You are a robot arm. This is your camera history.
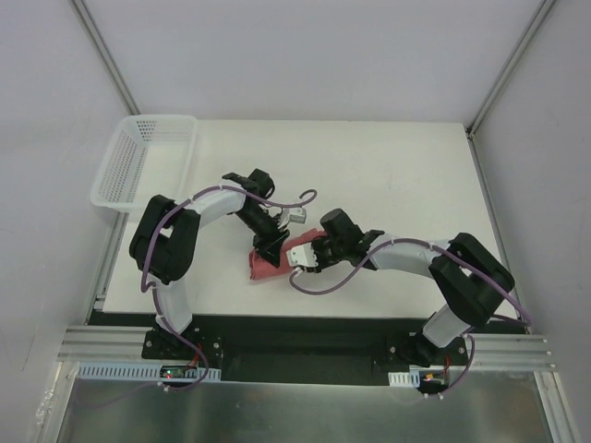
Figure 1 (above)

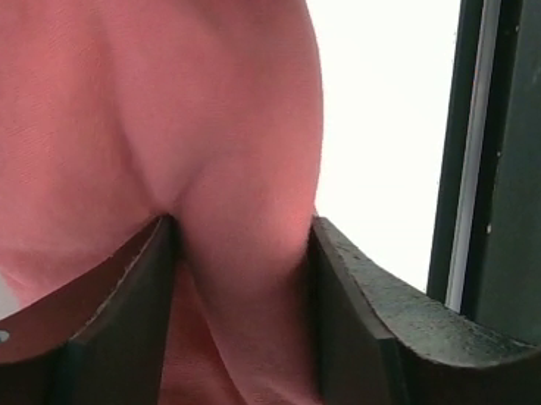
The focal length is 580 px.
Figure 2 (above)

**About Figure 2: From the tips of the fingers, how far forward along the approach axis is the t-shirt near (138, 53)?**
Roughly 0.017 m.

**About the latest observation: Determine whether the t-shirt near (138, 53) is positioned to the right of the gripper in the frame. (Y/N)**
N.

